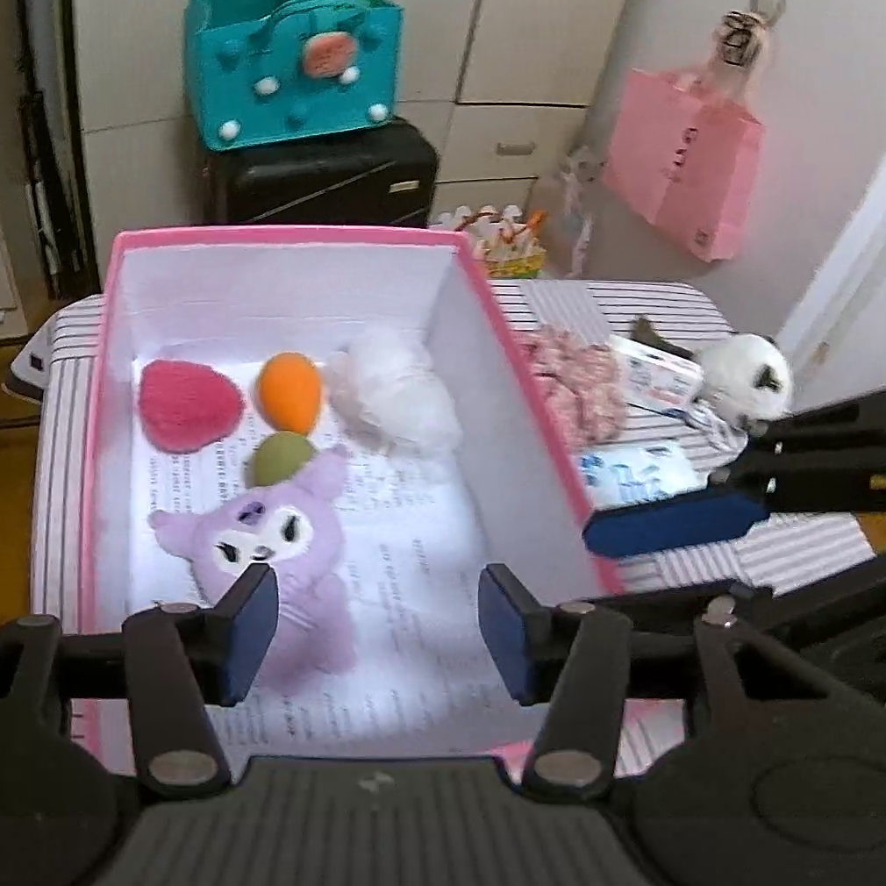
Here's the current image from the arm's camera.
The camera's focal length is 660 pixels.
> The teal bag near (291, 69) stays where it is. Does the small white plush near (752, 372) need to be moved left or right to reach it?
Left
> Answer farther or closer: relative to the camera, which way must the red puff move to reach the teal bag near (291, 69)?
Farther
> The small white plush near (752, 372) is where the pink floral cloth near (576, 385) has to end up. Which way does it move, left or right?
Right
> Which way must the red puff move to reach the pink floral cloth near (576, 385), left or right?
Right
> If the robot picked up the black suitcase near (322, 175), would it need to carry it left or right to reach the pink floral cloth near (576, 385)?
Right
